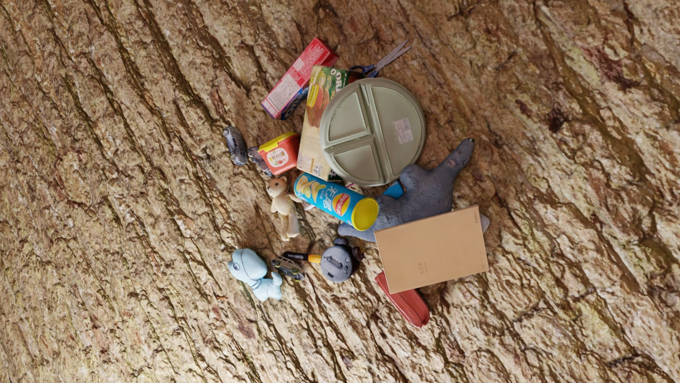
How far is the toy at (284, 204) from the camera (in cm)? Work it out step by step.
Edges: (274, 178), (296, 236)
True span parallel to the image plane ≈ 14.9 cm
Span in the image = √((296 - 274)² + (236 - 178)²) = 62 px
Focal length ≈ 490 px
Depth = focal length · true span / span in the image = 490 · 14.9 / 62 = 117.8 cm
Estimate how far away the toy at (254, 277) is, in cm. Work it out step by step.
Edges: (232, 253), (281, 297)
True span parallel to the image plane ≈ 16.5 cm
Span in the image = √((281 - 232)² + (297 - 253)²) = 66 px
Depth = focal length · true span / span in the image = 490 · 16.5 / 66 = 122.5 cm
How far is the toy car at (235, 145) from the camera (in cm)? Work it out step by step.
Edges: (229, 125), (242, 165)
True span parallel to the image plane ≈ 10.6 cm
Span in the image = √((242 - 229)² + (165 - 125)²) = 42 px
Depth = focal length · true span / span in the image = 490 · 10.6 / 42 = 123.7 cm
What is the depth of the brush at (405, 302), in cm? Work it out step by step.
Edges: (383, 271), (425, 324)
True span parallel to the image plane ≈ 14.6 cm
Span in the image = √((425 - 383)² + (324 - 271)²) = 68 px
Depth = focal length · true span / span in the image = 490 · 14.6 / 68 = 105.2 cm
